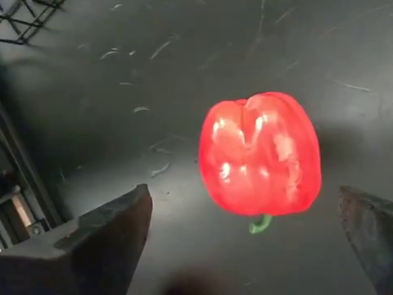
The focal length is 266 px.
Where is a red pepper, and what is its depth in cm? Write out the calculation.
Position in the image: (260, 154)
Endpoints: (260, 93), (260, 214)
Size in the image = 214 - 93 = 121 px
Real size ≈ 7.3 cm
Depth = focal length · real size / size in the image = 266 · 7.3 / 121 = 16.0 cm
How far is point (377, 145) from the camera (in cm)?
19.6
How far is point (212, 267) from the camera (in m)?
0.24
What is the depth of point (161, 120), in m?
0.23
